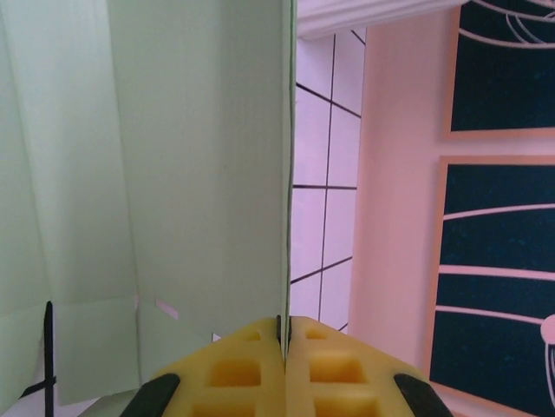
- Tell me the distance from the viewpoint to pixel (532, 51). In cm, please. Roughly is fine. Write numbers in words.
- forty-one centimetres
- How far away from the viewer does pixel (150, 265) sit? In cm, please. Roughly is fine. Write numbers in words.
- twenty-one centimetres
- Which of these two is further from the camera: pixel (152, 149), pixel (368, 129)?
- pixel (368, 129)
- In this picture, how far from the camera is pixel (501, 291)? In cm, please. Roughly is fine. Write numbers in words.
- forty-three centimetres
